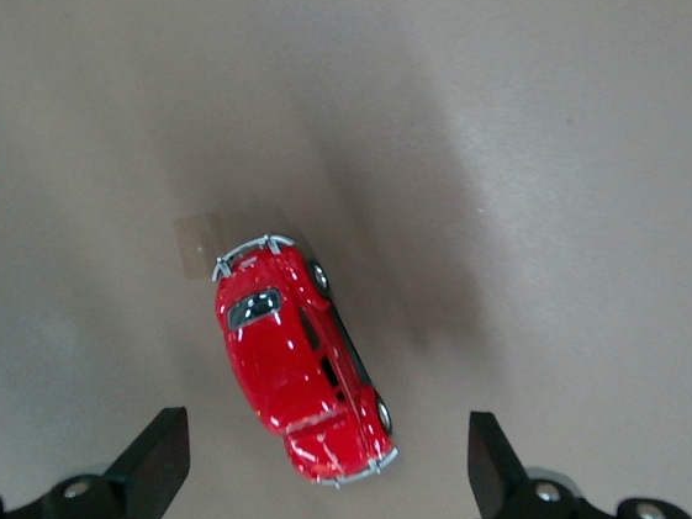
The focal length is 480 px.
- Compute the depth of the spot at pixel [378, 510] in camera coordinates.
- 0.235 meters
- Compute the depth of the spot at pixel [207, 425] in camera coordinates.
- 0.238 meters
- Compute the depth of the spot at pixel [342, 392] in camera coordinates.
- 0.187 meters
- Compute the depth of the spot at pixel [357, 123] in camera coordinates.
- 0.201 meters
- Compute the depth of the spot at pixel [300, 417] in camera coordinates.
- 0.183 meters
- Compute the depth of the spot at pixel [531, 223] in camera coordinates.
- 0.199 meters
